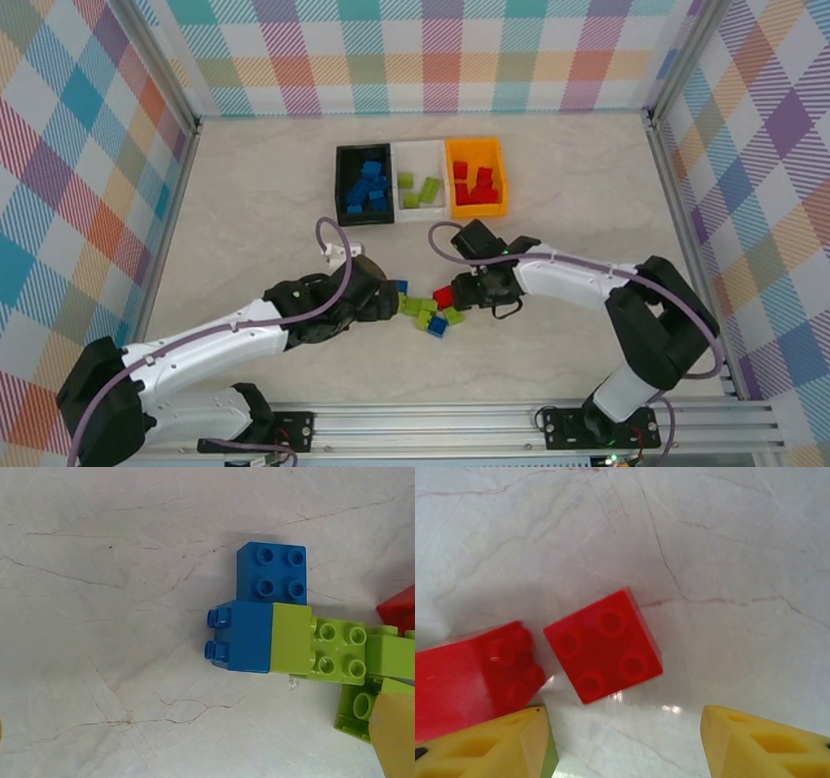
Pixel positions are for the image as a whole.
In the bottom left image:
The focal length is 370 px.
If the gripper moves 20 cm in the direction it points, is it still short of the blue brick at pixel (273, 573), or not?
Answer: no
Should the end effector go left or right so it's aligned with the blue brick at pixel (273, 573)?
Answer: Right, that's it.
